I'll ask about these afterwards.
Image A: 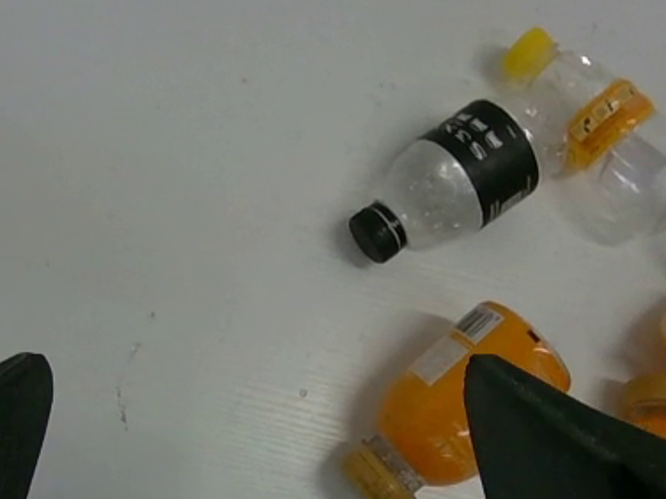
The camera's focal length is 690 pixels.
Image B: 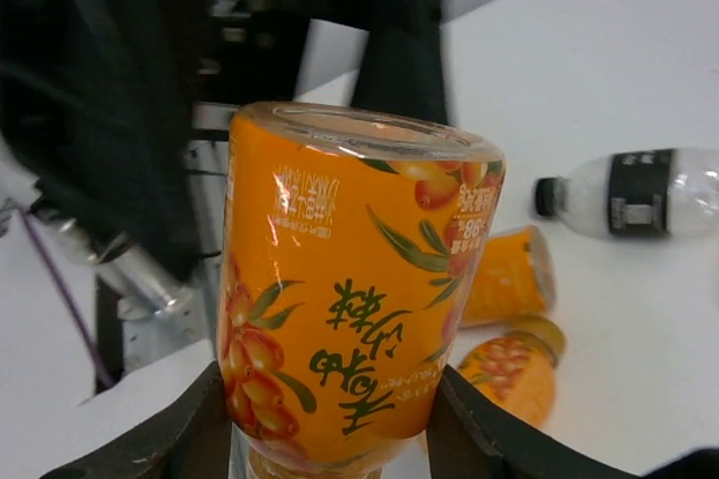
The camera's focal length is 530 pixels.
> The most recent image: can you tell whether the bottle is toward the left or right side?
right
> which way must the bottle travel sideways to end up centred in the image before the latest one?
left
